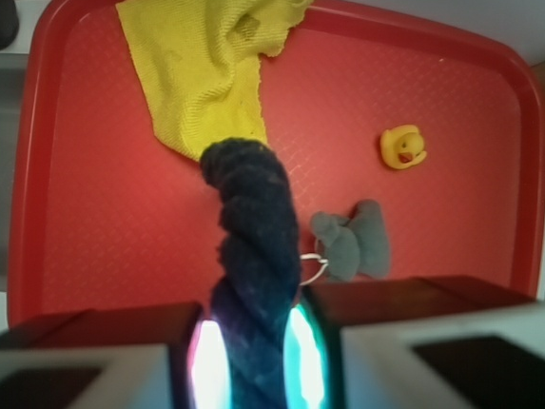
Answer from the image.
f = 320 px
(1) For this image, determine the depth of point [147, 299]. (in metres)
Solution: 0.214 m
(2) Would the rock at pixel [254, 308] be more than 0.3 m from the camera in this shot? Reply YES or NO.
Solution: not in frame
(3) Locate the red tray and estimate the distance from the camera (metres).
Solution: [89, 231], 0.208 m
(4) Camera distance of point [544, 14], in metres?
Solution: 0.206 m
